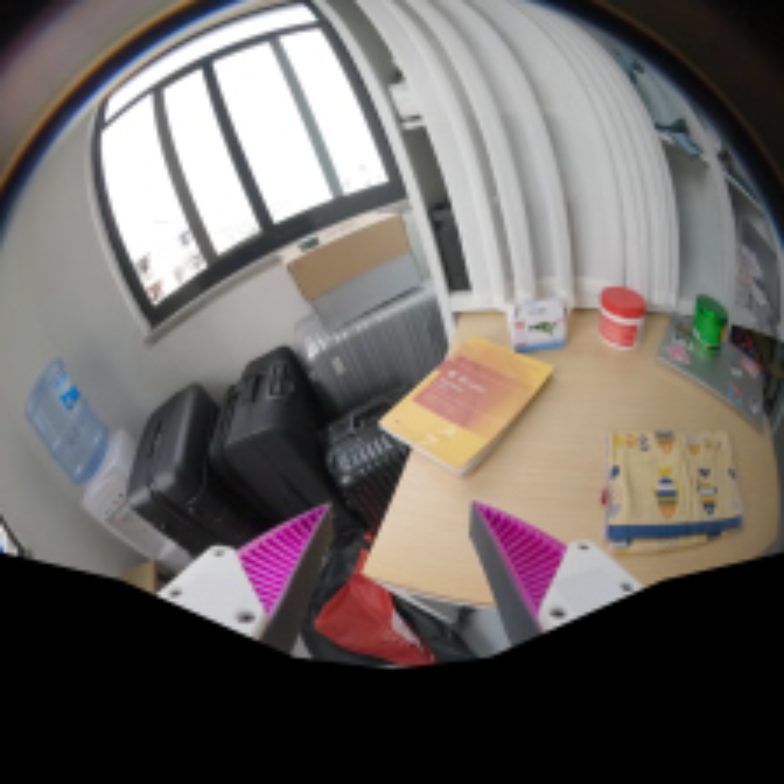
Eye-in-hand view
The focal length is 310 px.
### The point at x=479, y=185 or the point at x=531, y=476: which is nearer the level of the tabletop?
The point at x=531, y=476.

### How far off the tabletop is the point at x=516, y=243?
6.7 inches.

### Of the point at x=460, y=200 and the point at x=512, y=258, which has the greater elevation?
The point at x=460, y=200.

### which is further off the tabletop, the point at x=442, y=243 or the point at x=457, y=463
The point at x=442, y=243.

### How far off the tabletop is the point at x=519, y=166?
12.3 inches.

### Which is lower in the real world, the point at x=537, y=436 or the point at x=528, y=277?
The point at x=537, y=436.

